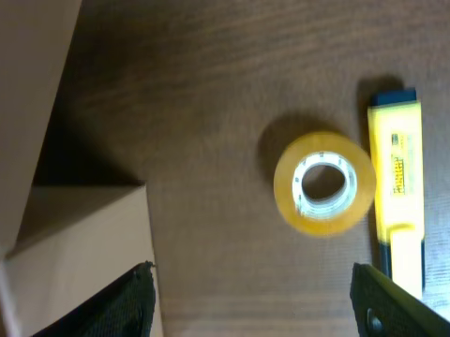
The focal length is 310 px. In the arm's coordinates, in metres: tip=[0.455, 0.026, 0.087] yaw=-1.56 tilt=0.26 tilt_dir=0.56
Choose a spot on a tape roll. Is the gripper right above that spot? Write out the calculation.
Tape roll: at (323, 216)
Spot straight below the gripper: (275, 200)
Gap right in the image ≈ 0.028 m
Gap up in the image ≈ -0.008 m
Image right, in the arm's axes = (cos(yaw), sin(yaw)) = (cos(-1.56), sin(-1.56)) = (0.011, -1.000)
Image up, in the arm's axes = (-sin(yaw), cos(yaw)) = (1.000, 0.011)
Move = gap right × image right + gap up × image up = 0.028 × (0.011, -1.000) + (-0.008) × (1.000, 0.011) = (-0.008, -0.028) m
Goal = tip + move = (0.455, 0.026) + (-0.008, -0.028) = (0.447, -0.002) m
Distance to move = √((-0.008)² + (-0.028)²) = 0.029 m
Lined up (within 0.02 m)? 0.029 ≥ 0.02, so no
